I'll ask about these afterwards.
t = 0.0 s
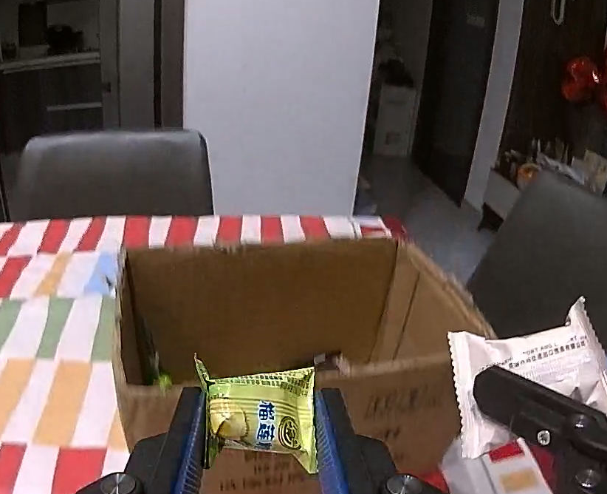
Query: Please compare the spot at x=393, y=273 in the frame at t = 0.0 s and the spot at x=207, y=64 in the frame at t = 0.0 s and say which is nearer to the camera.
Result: spot at x=393, y=273 in the frame at t = 0.0 s
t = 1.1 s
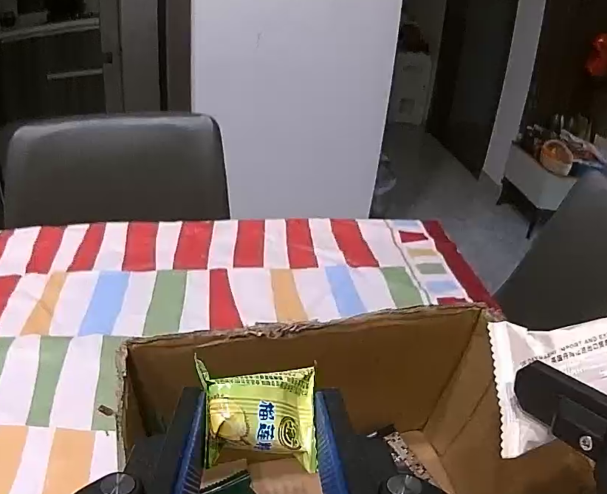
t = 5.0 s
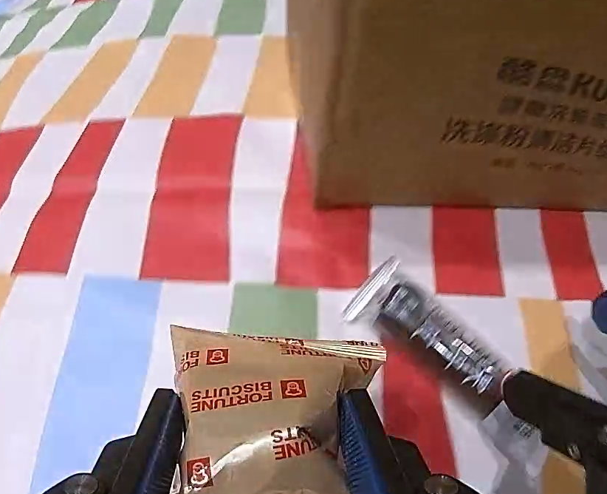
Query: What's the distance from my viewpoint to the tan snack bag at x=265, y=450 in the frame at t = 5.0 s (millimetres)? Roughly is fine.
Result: 92
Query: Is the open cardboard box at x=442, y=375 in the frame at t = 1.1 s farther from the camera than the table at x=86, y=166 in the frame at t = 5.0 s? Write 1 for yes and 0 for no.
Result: 1
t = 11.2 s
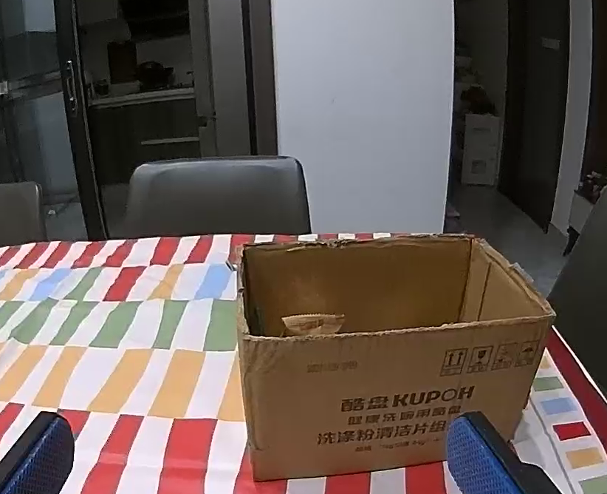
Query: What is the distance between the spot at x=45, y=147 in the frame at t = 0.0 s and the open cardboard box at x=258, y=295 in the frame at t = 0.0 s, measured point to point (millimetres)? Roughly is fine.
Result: 621
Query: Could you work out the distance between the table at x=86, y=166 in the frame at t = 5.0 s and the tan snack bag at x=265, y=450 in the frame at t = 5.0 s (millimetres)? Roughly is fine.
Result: 207
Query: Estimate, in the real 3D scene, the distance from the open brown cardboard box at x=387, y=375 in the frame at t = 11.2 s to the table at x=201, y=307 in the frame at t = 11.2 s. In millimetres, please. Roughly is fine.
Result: 347
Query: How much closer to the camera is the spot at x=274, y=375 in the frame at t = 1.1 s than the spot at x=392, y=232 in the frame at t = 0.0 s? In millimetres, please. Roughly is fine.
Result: 615
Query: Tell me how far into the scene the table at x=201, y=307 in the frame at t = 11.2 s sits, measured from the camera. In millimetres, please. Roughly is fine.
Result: 586
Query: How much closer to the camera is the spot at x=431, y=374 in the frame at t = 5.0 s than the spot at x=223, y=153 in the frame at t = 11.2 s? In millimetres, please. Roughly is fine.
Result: 1560
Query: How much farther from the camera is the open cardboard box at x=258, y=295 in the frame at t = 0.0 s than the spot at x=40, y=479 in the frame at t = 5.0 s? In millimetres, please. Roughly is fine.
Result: 228
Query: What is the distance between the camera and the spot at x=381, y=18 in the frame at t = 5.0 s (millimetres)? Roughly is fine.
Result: 138
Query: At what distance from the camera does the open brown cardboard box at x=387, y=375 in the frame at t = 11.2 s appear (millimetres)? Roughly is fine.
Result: 297
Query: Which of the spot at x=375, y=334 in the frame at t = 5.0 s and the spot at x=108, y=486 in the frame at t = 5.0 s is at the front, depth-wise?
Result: spot at x=108, y=486 in the frame at t = 5.0 s
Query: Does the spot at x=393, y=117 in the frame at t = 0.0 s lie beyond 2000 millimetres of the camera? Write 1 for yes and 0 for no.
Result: 1
